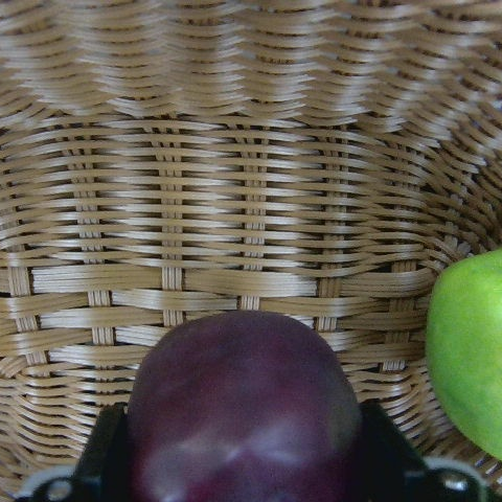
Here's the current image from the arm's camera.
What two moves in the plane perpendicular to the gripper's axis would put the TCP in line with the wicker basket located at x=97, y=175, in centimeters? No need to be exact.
5 cm left; 9 cm up

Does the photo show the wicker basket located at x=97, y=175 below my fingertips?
no

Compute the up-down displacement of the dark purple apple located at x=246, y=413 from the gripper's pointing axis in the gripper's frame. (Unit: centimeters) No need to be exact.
2 cm up

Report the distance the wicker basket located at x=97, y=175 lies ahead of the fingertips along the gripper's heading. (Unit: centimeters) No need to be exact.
~4 cm

